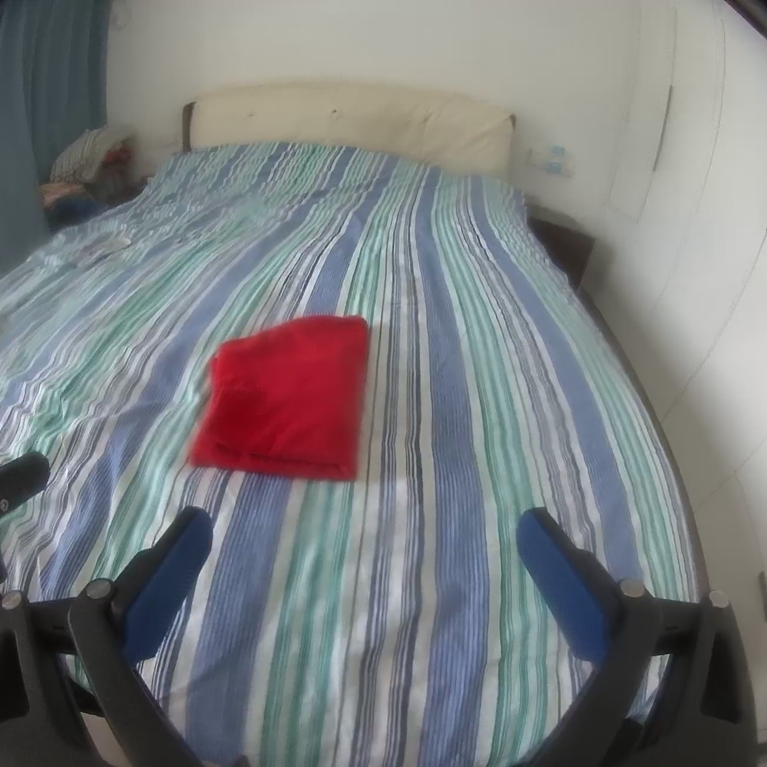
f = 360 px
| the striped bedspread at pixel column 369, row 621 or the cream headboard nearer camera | The striped bedspread. |
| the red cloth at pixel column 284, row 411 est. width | 7.5 inches. |
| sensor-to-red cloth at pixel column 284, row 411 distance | 16.1 inches. |
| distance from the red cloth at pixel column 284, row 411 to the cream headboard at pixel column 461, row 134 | 60.8 inches. |
